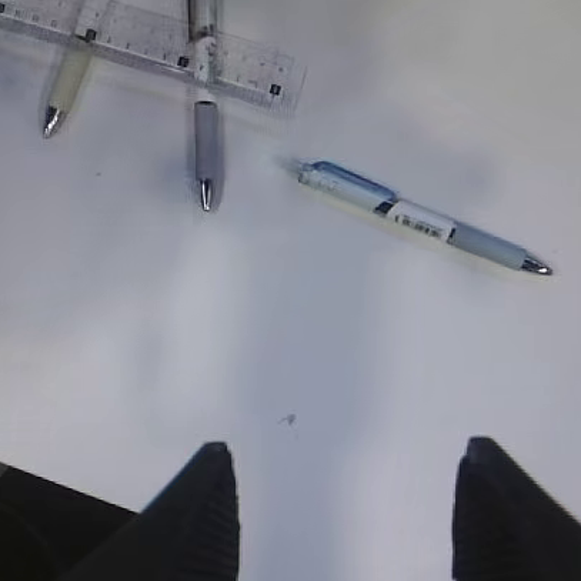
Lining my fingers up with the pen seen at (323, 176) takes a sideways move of 0.4 cm left.
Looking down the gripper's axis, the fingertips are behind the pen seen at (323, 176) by 25.7 cm.
